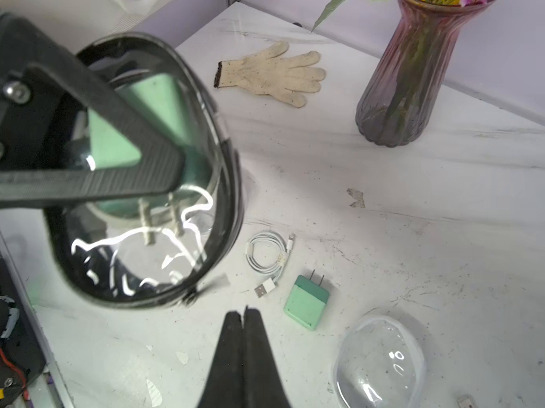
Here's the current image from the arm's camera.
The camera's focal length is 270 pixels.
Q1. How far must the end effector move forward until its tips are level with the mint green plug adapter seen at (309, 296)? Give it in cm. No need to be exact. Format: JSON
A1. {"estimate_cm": 16}

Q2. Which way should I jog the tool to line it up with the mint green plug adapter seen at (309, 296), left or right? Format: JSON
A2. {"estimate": "right"}

